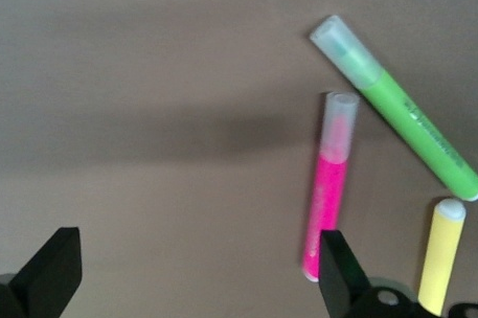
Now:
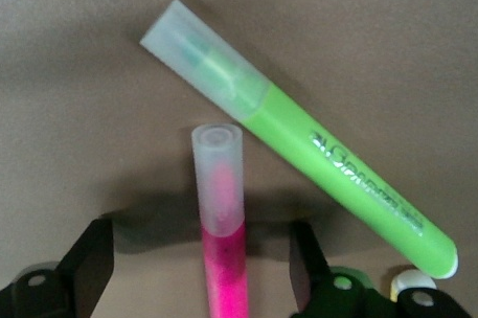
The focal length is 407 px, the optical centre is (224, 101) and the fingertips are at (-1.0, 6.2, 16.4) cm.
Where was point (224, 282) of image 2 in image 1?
[328, 194]
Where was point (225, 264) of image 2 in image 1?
[333, 181]
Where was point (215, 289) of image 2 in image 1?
[321, 198]
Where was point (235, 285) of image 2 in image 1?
[335, 195]
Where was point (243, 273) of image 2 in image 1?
[341, 186]
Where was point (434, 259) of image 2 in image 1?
[466, 188]
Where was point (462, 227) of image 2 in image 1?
out of view
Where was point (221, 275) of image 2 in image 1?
[328, 192]
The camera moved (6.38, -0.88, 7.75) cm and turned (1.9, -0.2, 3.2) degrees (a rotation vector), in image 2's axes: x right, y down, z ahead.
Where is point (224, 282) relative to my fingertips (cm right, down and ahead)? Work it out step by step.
Match in image 1: (328, 194)
Lens distortion: small
Corrected for the turn = (328, 194) rotated by (-1.9, 0.2, -3.2) degrees = (336, 202)
Disparity in x = 336 - 224 = 112 px
Pixels from centre = 336 - 224 = 112 px
Depth = (focal length · move right - pixels from centre · move ahead) / disparity = (407 · 6.38 - 112 · 7.75) / 112 = (2596.66 - 868) / 112 = 1728.66 / 112 = 15.4 cm
Right of the camera = (x - centre x) · depth / focal length = (224 - 224) · 15.4 / 407 = 0.0 cm
Down from the camera = (y - centre y) · depth / focal length = (282 - 101) · 15.4 / 407 = 6.8 cm
From the fingertips = (right, down, depth) - fingertips = (0.0, 6.8, 15.4) - (-1.0, 6.2, 16.4) = (1.0, 0.6, -1.0) cm
Would closing now pinch that exact spot? yes
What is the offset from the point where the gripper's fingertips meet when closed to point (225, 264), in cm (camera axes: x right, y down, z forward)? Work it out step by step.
Match in image 1: (333, 181)
Lens distortion: small
Corrected for the turn = (333, 181) rotated by (-1.9, 0.2, -3.2) degrees = (340, 189)
Disparity in x = 340 - 225 = 115 px
Pixels from centre = 340 - 224 = 116 px
Depth = (focal length · move right - pixels from centre · move ahead) / disparity = (407 · 6.38 - 116 · 7.75) / 115 = (2596.66 - 899) / 115 = 1697.66 / 115 = 14.8 cm
Right of the camera = (x - centre x) · depth / focal length = (225 - 224) · 14.8 / 407 = 0.0 cm
Down from the camera = (y - centre y) · depth / focal length = (264 - 101) · 14.8 / 407 = 5.9 cm
From the fingertips = (right, down, depth) - fingertips = (0.0, 5.9, 14.8) - (-1.0, 6.2, 16.4) = (1.0, -0.3, -1.6) cm
Would closing now pinch that exact spot? yes
